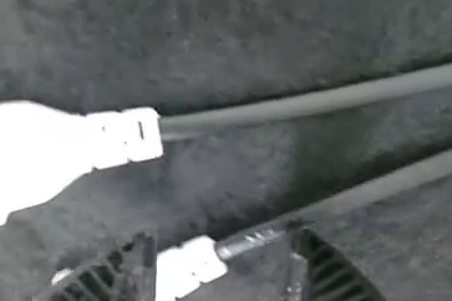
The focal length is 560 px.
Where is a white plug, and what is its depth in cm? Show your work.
Location: (20, 151)
Edge pixels: (7, 102), (49, 199)
Apparent size = √((49 - 7)² + (199 - 102)²) = 106 px
True size ≈ 2.1 cm
Depth = focal length · true size / apparent size = 560 · 2.1 / 106 = 11.1 cm
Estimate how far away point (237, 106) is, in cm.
11.7
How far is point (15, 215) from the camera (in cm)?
12.9
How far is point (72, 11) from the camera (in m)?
0.107
